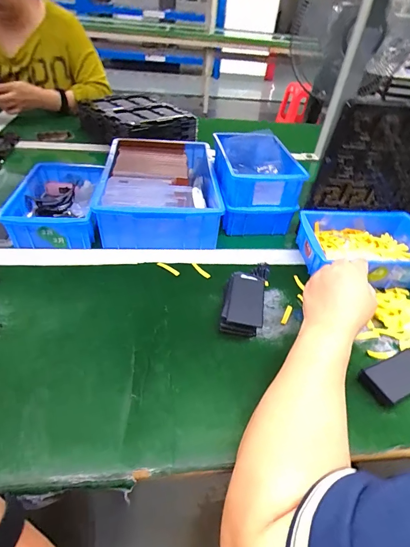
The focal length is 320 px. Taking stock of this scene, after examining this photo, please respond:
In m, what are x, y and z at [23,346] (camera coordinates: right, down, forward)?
(-0.217, 0.088, 0.384)

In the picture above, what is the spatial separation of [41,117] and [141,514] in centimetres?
114.1

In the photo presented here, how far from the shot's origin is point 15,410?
1.073 feet

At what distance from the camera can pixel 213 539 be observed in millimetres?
869

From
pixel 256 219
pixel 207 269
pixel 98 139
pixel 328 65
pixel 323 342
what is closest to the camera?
pixel 323 342

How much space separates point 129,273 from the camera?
1.641 ft

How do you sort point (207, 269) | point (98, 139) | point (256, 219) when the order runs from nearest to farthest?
point (207, 269), point (256, 219), point (98, 139)

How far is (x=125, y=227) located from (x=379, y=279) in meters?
0.407

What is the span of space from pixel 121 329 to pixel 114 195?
0.735 ft

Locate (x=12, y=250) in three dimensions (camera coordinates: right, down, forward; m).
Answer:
(-0.308, -0.036, 0.512)

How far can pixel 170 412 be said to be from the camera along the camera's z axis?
1.143 ft

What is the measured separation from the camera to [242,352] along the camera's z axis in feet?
1.348

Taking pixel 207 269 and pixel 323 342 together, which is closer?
pixel 323 342

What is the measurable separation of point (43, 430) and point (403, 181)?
0.611 meters

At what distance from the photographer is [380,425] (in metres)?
0.349

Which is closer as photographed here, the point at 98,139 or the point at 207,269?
the point at 207,269

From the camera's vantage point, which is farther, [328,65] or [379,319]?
[328,65]

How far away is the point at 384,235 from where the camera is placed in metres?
0.581

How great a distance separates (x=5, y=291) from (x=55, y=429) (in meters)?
0.225

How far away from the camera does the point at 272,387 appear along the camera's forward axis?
0.329m

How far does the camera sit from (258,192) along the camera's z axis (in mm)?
544

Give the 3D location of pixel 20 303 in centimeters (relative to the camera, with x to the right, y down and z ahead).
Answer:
(-24.9, 4.0, 43.2)

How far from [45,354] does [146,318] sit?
0.419ft
